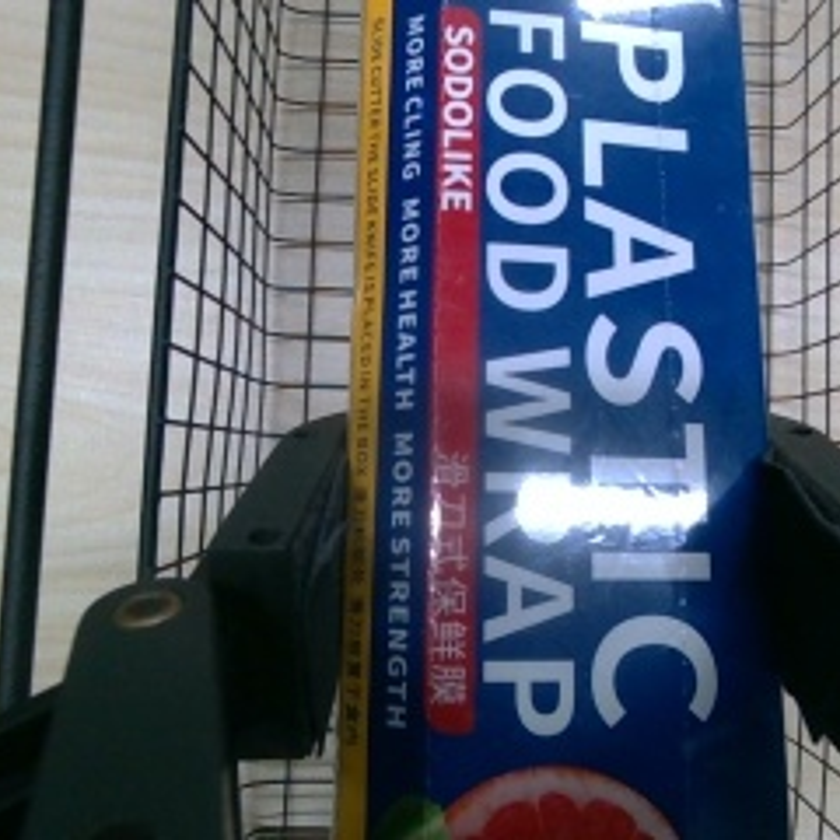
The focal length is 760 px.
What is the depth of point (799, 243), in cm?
21.4
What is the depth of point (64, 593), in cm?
19.7
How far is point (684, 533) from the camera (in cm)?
7.6
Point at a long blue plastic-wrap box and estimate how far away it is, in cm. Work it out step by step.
Position in the image: (572, 421)
Edge pixels: (379, 420), (764, 420)
Size in pixels = 764 - 379 = 385 px
Real size ~ 4.0 cm
Distance = focal length * real size / size in pixels = 760 * 4.0 / 385 = 7.9 cm
